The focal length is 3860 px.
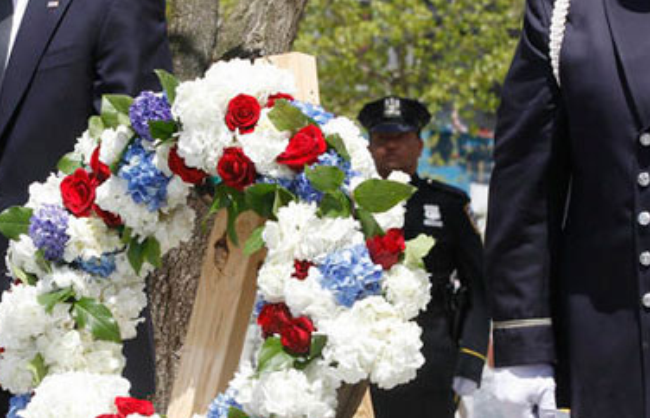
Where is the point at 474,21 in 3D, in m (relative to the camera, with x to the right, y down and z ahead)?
(1.98, -2.48, 51.07)

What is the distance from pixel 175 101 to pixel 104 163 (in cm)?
23

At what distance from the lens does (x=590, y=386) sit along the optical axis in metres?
8.53

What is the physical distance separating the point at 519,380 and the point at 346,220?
2.28 ft

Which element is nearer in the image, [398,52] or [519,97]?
[519,97]

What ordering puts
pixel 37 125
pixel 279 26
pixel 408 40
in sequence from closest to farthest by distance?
pixel 37 125 < pixel 279 26 < pixel 408 40

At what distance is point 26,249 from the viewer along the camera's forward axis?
9.53 meters

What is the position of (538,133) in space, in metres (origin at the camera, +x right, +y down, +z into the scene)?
(0.48, -0.17, 8.75)

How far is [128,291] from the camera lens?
9.70 meters

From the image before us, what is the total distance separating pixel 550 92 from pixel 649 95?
0.38m

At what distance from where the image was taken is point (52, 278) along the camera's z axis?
9.51 m

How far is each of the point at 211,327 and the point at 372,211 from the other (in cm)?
85

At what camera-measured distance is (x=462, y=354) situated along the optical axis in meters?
18.7

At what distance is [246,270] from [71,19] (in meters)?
0.80

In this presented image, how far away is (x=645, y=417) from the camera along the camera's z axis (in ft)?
27.2

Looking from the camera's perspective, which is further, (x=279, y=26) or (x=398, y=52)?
(x=398, y=52)

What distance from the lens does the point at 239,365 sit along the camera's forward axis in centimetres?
994

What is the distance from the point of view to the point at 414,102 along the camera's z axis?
19294 mm

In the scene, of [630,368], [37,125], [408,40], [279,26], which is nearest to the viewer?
[630,368]

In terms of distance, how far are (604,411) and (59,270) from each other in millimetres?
1709

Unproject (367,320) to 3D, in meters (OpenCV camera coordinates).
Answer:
(0.10, 0.26, 8.91)

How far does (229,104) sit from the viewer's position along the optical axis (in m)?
9.38

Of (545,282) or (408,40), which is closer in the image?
(545,282)
